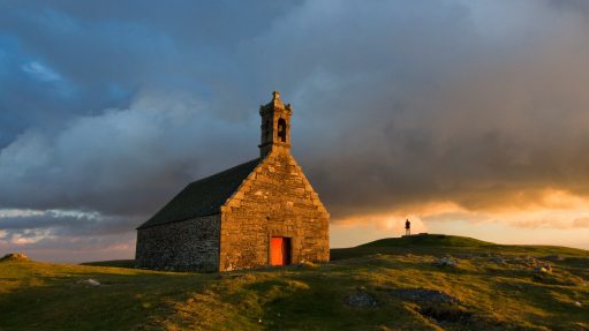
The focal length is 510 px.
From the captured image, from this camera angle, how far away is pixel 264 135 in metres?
41.9

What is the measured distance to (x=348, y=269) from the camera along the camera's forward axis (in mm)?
28699

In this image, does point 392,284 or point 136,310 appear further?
point 392,284

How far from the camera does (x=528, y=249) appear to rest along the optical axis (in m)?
56.6

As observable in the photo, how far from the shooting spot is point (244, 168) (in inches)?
1663

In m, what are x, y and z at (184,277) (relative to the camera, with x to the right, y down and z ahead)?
(-6.00, 6.16, 27.90)

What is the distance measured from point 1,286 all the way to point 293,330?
590 inches

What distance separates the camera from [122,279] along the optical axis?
92.7ft

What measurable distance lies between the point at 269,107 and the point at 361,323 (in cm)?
2620

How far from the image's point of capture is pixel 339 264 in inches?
1267

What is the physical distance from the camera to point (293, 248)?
39734 millimetres

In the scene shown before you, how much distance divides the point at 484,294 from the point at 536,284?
4.74 meters

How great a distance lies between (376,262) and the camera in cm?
3244

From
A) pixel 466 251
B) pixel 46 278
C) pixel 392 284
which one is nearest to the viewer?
pixel 392 284

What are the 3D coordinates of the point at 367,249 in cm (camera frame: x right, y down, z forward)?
(903, 1049, 6242)

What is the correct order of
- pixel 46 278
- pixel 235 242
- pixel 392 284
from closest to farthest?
pixel 392 284
pixel 46 278
pixel 235 242

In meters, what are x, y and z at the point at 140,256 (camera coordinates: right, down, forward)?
(-15.81, 9.37, 52.23)

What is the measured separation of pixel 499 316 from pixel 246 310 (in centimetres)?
968

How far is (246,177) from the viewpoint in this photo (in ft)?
127

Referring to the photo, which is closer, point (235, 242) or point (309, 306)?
point (309, 306)

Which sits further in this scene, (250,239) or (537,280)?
(250,239)

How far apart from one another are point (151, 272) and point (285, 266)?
940 centimetres

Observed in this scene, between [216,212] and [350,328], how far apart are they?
20601 millimetres
